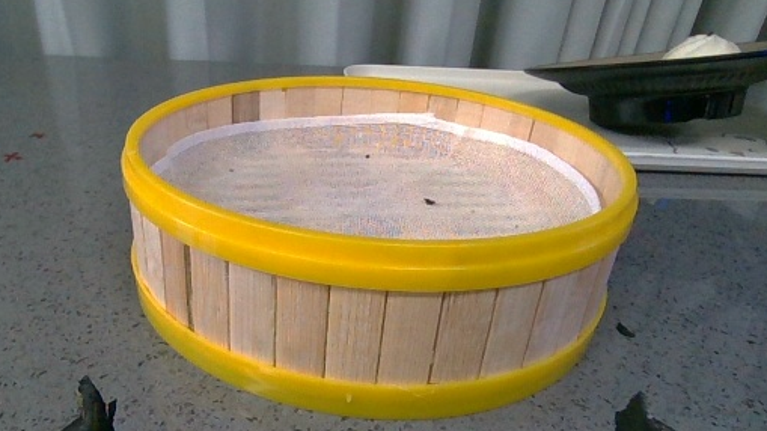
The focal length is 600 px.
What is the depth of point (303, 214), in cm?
28.5
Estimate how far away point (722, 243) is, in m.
0.34
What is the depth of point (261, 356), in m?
0.21
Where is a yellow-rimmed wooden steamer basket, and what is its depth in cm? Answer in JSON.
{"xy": [311, 317], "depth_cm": 19.2}
